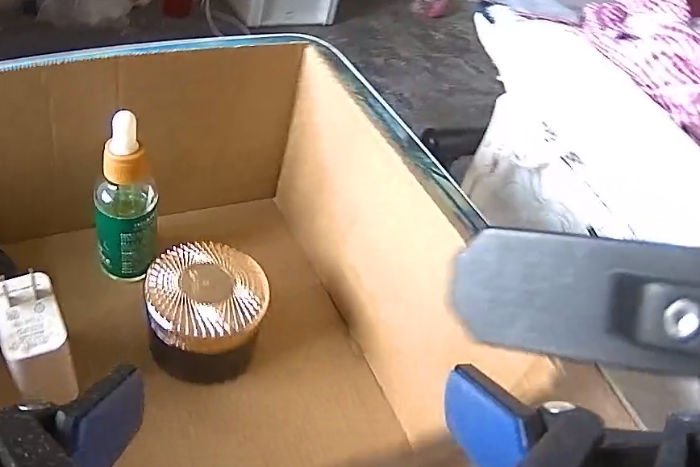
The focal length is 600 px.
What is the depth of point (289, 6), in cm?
156.9
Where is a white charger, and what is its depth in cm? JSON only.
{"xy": [31, 333], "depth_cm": 23.4}
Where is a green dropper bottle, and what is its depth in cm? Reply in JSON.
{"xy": [125, 209], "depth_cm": 28.7}
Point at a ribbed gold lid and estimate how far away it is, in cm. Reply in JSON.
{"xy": [206, 314], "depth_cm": 26.4}
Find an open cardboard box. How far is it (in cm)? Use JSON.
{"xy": [346, 185], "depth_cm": 30.2}
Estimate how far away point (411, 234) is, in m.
0.255
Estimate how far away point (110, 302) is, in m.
0.312
